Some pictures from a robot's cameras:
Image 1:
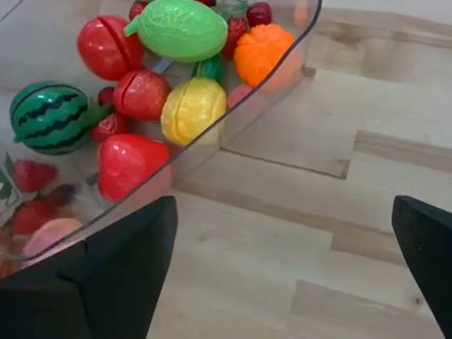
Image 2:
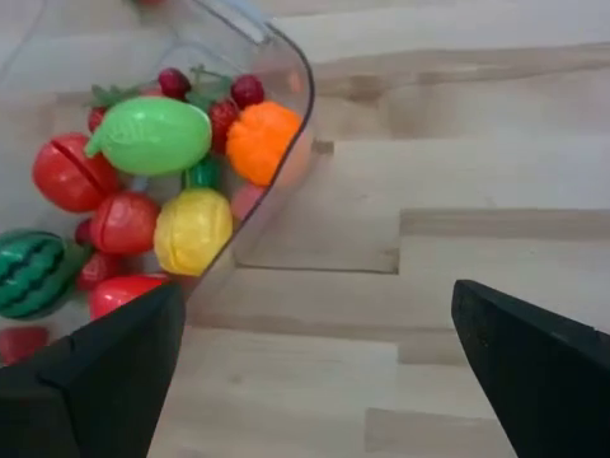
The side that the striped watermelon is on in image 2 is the left.
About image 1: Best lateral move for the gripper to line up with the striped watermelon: left.
